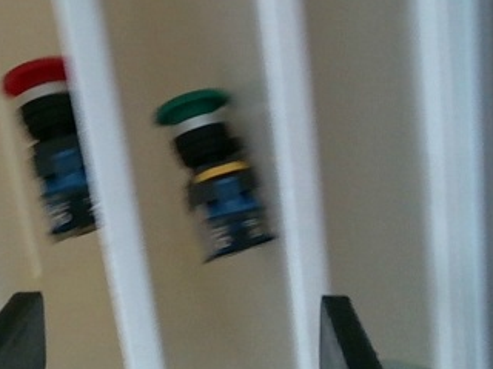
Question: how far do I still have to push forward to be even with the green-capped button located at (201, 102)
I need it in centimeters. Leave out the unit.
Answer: 13

